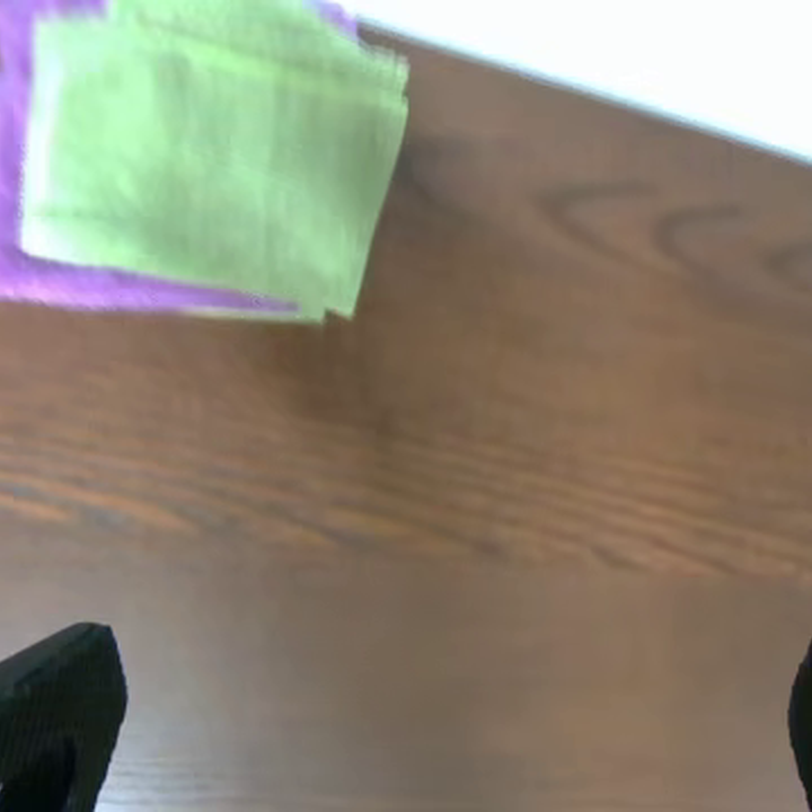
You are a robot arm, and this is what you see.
The camera is separated from the light-green cloth seen at [213, 131] by 0.323 meters.
The camera is separated from the purple cloth seen at [19, 278] by 0.339 meters.
To point right at the light-green cloth seen at [213, 131], the image-frame shift for the gripper is up.
With the gripper as reference, the purple cloth seen at [19, 278] sits to the left.
The light-green cloth seen at [213, 131] is positioned to the gripper's left.
